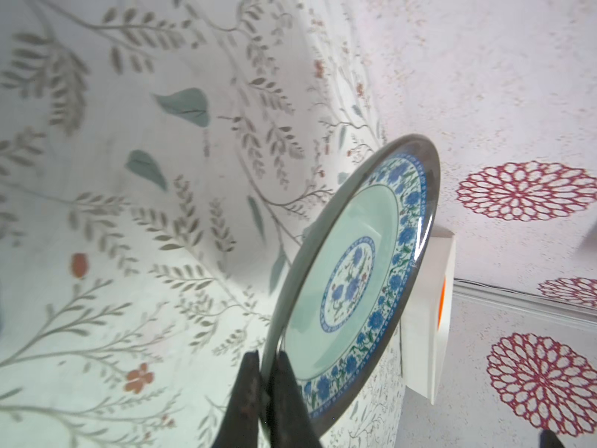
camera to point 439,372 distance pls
~75.7 cm
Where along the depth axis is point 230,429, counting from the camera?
~5.8 cm
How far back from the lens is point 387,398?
~59.0 cm
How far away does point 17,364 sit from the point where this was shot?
~7.7 cm
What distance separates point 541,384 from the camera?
~72.9 cm
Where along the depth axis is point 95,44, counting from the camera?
~8.9 cm
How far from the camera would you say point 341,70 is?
~26.0 cm
